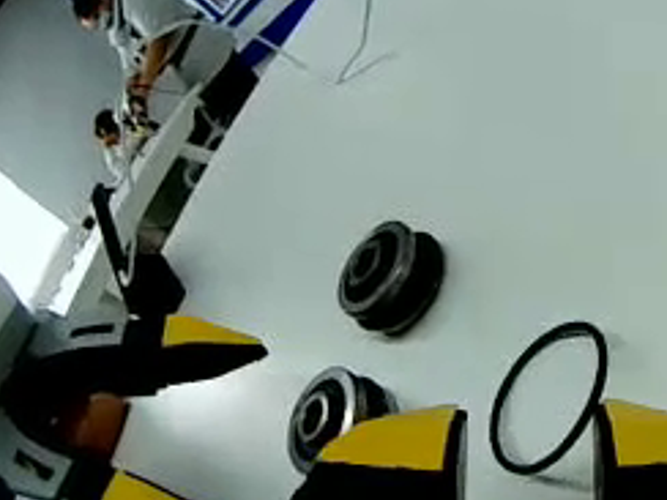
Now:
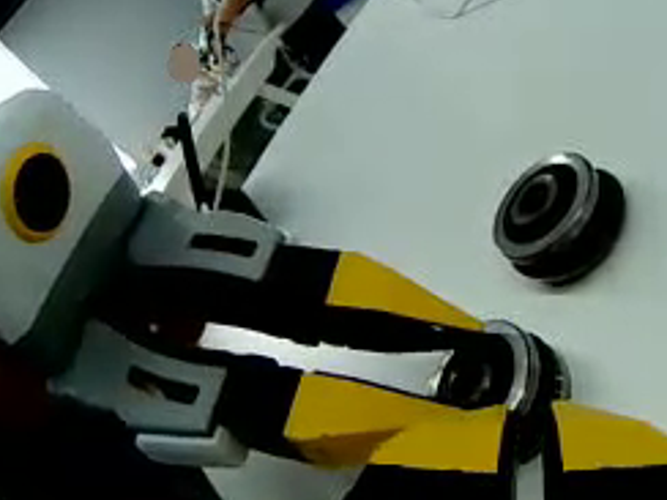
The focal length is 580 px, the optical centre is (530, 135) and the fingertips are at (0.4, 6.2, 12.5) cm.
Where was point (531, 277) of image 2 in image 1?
[369, 329]
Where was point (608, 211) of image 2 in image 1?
[426, 269]
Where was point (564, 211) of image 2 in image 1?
[386, 271]
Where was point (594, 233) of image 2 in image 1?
[415, 288]
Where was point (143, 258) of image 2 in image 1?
[40, 351]
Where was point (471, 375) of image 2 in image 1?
[314, 414]
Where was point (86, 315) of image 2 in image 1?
out of view
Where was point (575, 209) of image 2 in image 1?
[395, 269]
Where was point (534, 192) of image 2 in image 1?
[365, 256]
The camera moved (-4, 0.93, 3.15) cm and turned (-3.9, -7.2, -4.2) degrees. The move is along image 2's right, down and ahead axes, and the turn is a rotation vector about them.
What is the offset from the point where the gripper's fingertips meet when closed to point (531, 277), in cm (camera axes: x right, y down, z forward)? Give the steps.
Match in image 1: (369, 329)
Lens distortion: too large to triangulate
Depth ≈ 18.5 cm
Right of the camera = (x - centre x) × depth / focal length = (531 - 530) × 18.5 / 580 = 0.0 cm
Down from the camera = (y - centre y) × depth / focal length = (277 - 135) × 18.5 / 580 = 4.5 cm
From the fingertips = (right, down, depth) - fingertips = (0.0, 4.5, 18.5) - (0.4, 6.2, 12.5) = (-0.4, -1.7, 6.0) cm
Is that point where the fingertips would close? no
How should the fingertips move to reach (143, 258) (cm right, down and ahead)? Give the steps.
Match in image 1: (40, 351)
Lens distortion: too large to triangulate
Depth ≈ 15.6 cm
Right of the camera ≈ -12.6 cm
Down from the camera ≈ 4.0 cm
From the fingertips = (right, down, depth) - fingertips = (-12.6, 4.0, 15.6) - (0.4, 6.2, 12.5) = (-13.0, -2.2, 3.1) cm
Is that point where the fingertips would close? no
